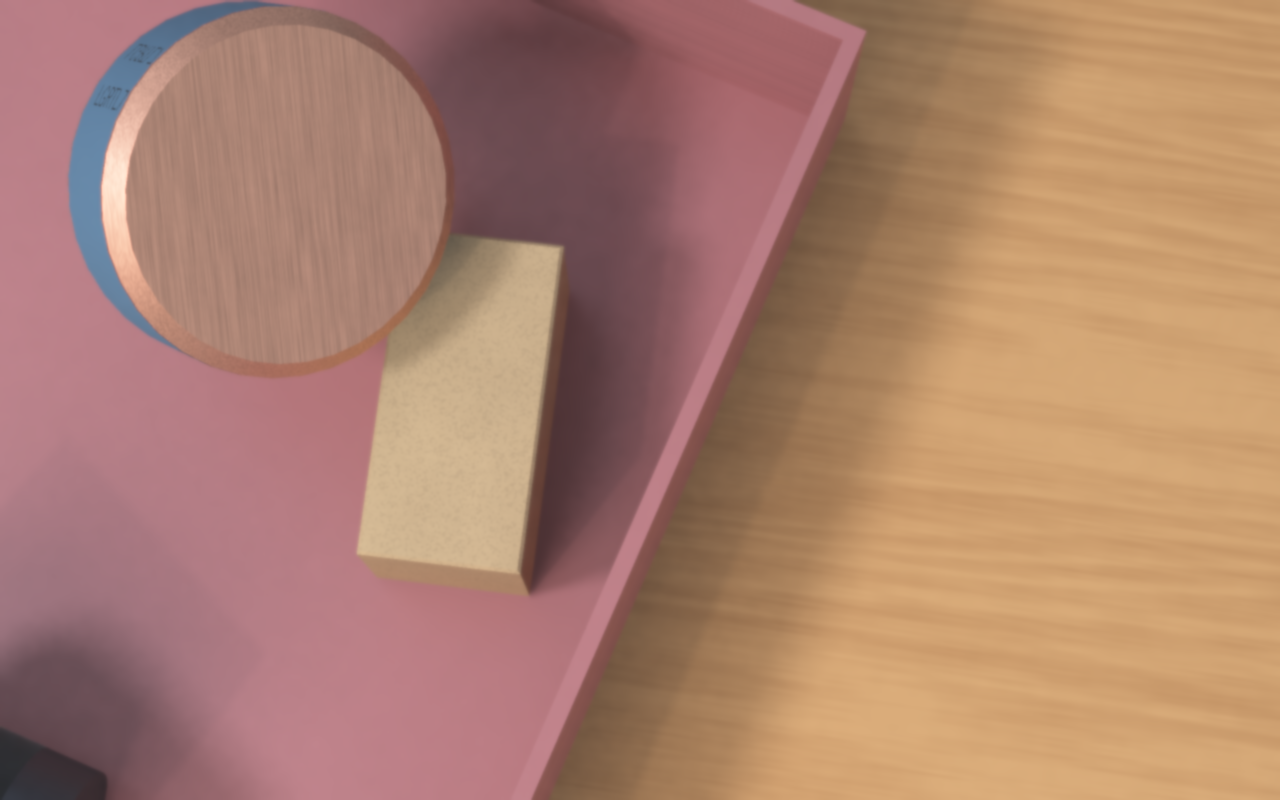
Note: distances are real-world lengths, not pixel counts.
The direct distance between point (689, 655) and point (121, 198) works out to 19.5 centimetres.
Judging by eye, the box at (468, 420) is 66.3 centimetres from the camera.
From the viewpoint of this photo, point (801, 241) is 72.6 centimetres away.
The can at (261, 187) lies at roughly 62.2 centimetres from the camera.
